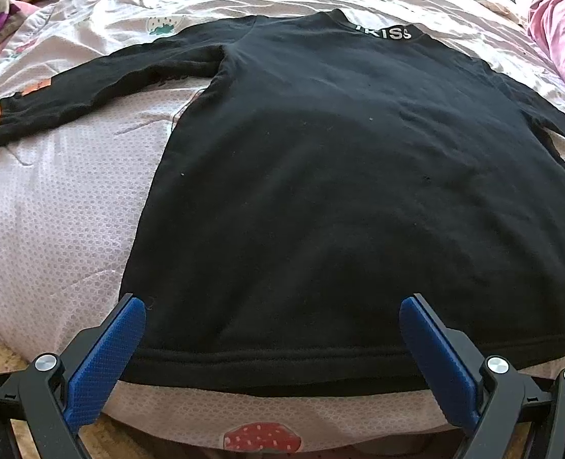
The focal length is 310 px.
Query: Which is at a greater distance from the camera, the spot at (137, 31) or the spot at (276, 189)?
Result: spot at (137, 31)
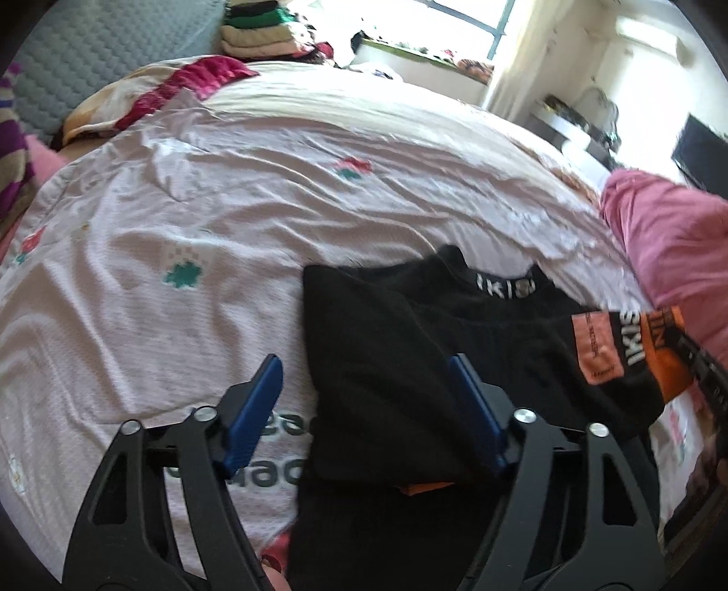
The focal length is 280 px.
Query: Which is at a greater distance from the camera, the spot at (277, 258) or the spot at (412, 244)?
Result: spot at (412, 244)
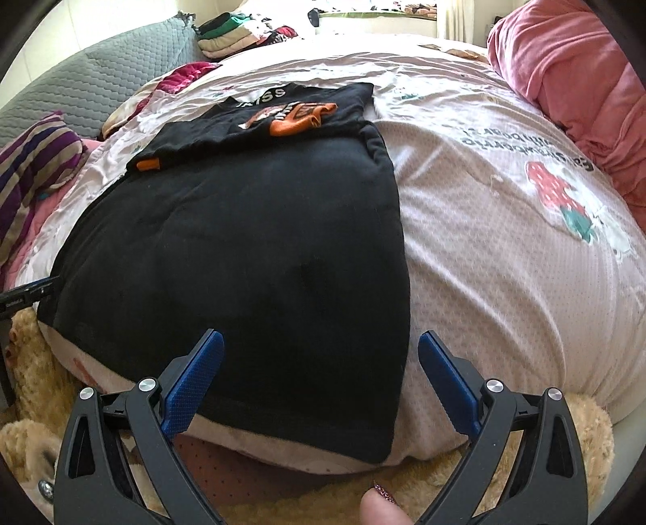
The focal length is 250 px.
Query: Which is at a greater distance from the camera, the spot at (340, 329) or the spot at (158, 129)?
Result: spot at (158, 129)
